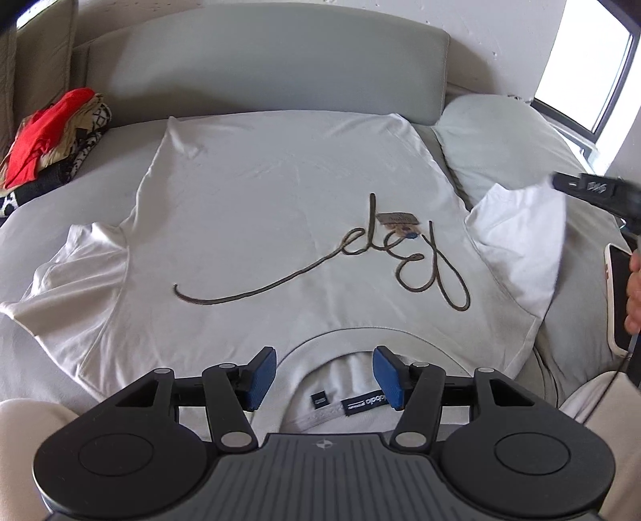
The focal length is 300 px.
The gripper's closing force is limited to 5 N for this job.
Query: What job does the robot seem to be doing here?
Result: Handling or folding laundry
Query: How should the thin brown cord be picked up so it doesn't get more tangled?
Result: Pinch it gently and lift slowly
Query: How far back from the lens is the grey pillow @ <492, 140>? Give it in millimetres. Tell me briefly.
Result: Close to 425 mm.
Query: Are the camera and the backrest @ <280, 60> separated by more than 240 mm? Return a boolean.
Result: True
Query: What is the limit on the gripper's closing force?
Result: 5 N
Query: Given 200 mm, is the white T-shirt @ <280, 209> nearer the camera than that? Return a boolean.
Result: False
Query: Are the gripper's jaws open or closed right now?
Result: Open
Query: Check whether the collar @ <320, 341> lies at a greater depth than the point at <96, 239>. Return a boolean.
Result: False
